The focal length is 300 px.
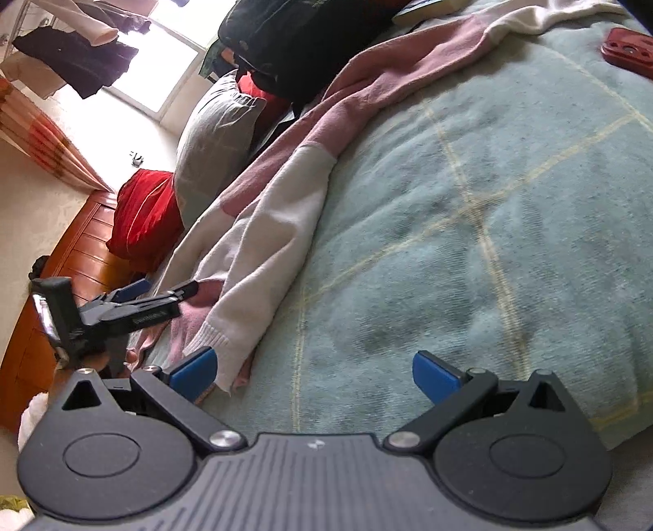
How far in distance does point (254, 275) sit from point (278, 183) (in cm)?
9.1

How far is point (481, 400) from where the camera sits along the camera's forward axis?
2.80 inches

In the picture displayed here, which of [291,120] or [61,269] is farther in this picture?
[61,269]

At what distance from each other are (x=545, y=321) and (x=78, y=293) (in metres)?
1.663

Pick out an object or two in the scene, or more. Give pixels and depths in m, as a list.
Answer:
- green blanket (490,213): 0.166 m

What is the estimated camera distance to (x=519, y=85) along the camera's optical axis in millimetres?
179

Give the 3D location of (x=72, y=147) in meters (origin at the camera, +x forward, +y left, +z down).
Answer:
(1.295, 1.514, -0.825)

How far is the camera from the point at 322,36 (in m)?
0.464

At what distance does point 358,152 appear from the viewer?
30.7 cm

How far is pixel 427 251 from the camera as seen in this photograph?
191 mm

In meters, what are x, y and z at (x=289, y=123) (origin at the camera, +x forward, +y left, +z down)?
(0.594, 0.058, -0.337)

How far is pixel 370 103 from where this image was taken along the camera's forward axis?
307 mm

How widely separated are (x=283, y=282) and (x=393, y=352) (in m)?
0.130

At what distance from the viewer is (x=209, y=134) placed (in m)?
0.726

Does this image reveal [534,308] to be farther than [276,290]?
No

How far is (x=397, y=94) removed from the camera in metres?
0.289

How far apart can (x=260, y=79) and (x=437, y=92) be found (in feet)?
1.561

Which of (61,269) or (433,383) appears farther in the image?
(61,269)
